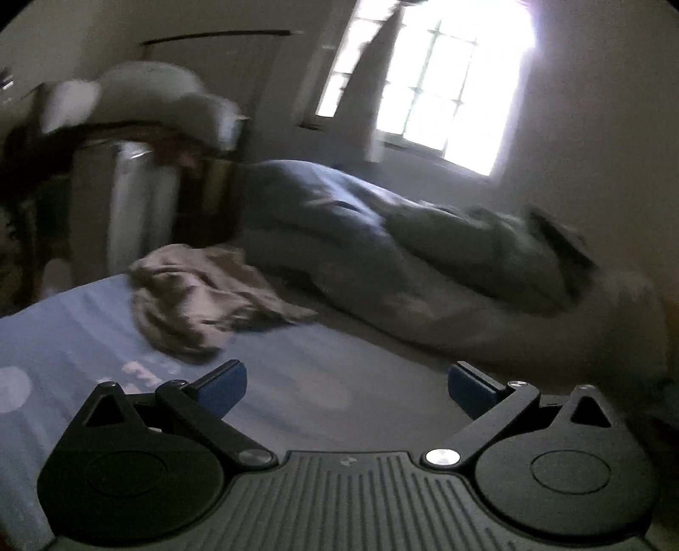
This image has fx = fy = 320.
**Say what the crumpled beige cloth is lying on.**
The crumpled beige cloth is lying on the bed.

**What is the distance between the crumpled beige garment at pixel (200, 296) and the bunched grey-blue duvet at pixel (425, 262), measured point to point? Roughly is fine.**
Approximately 21 inches

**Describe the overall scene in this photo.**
A dim bedroom is seen from over a bed, with bedding bunched up along the far side and a crumpled piece of cloth lying on the sheet. Bright light comes through a paned window high on the wall, and pale bundles are piled up on the left. Two dark gripper fingers with blue pads reach in at the bottom of the view.

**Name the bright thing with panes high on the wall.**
A window.

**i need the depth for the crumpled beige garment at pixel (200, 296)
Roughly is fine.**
Approximately 21 inches

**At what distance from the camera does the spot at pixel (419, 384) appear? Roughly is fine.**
Approximately 23 inches

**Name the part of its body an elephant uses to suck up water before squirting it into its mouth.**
An elephant uses its trunk to suck up water.

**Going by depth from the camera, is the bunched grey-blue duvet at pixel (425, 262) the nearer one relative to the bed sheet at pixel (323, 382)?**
Nope

